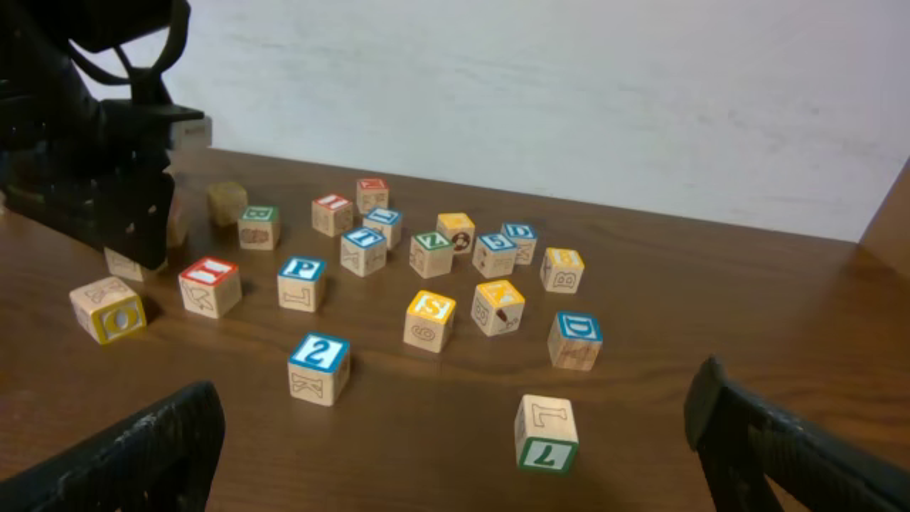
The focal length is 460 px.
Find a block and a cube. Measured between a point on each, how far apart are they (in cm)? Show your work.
Block: pixel (320, 357), depth: about 28.3 cm
Cube: pixel (545, 420), depth: about 26.7 cm
Gap across the image: about 13.9 cm
Depth gap = 28.3 - 26.7 = 1.6 cm
Straight-line distance = sqrt(gap across the image^2 + depth gap^2) = sqrt(13.9^2 + 1.6^2) = 14.0 cm
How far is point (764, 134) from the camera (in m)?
0.574
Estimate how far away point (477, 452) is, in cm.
27.8
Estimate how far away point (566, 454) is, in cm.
26.4
